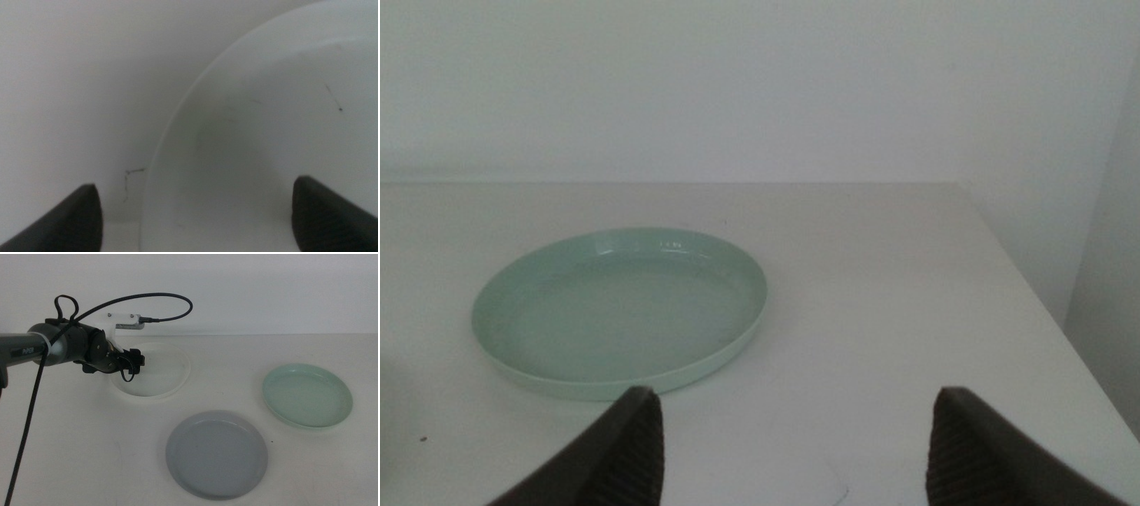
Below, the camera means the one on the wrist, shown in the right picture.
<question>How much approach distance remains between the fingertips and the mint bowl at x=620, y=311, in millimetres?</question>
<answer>304 mm from the fingertips.</answer>
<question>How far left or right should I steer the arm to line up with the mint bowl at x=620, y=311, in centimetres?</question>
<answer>Roughly 10.9 cm left.</answer>
